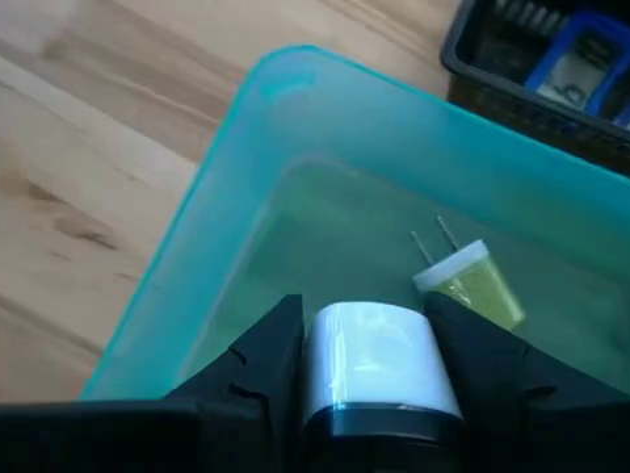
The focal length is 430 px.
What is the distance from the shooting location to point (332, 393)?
7.2 cm

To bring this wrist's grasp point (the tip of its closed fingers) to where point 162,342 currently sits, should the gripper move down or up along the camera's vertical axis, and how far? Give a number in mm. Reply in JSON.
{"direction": "down", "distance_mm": 25}

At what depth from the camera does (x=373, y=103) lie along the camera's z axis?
0.472ft

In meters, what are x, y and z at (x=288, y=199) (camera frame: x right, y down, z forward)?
(-0.012, -0.017, 0.194)

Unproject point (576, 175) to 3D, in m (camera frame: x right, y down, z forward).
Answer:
(0.084, -0.020, 0.132)

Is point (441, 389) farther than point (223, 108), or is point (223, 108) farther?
point (223, 108)

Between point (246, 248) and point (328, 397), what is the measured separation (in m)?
0.125

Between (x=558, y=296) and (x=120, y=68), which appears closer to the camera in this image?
(x=558, y=296)

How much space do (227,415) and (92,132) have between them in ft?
0.649

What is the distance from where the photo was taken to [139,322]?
17.2 centimetres

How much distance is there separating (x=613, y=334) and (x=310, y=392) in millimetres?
163

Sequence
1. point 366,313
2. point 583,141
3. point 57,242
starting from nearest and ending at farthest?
point 366,313, point 583,141, point 57,242

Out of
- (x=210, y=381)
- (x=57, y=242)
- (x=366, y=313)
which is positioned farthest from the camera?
(x=57, y=242)

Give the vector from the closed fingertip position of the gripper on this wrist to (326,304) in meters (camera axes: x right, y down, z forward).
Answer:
(-0.010, 0.011, 0.077)

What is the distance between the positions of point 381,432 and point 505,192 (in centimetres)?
12.5

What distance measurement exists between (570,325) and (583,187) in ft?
0.232

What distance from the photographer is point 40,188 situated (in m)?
0.199

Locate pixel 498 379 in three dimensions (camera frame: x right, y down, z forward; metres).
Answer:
(0.029, 0.022, 0.066)

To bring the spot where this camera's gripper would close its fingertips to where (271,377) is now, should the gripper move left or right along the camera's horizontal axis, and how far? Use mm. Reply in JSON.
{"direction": "left", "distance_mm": 22}

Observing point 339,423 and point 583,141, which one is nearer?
point 339,423

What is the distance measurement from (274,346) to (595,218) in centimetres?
13.7

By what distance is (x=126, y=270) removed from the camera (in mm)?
190

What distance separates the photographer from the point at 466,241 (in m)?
0.185

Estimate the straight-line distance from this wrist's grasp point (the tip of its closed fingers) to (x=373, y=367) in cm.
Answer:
3.4

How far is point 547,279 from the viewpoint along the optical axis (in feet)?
0.592

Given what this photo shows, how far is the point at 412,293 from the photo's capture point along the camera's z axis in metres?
0.184

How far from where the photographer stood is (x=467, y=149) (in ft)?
0.474
